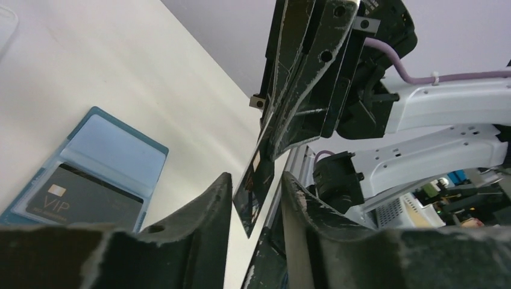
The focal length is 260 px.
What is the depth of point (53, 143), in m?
0.257
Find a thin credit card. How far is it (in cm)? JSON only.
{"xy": [75, 198], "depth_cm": 23.6}
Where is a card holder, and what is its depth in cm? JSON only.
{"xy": [107, 156], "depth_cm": 28.2}
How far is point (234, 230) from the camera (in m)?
0.071
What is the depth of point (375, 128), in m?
0.303
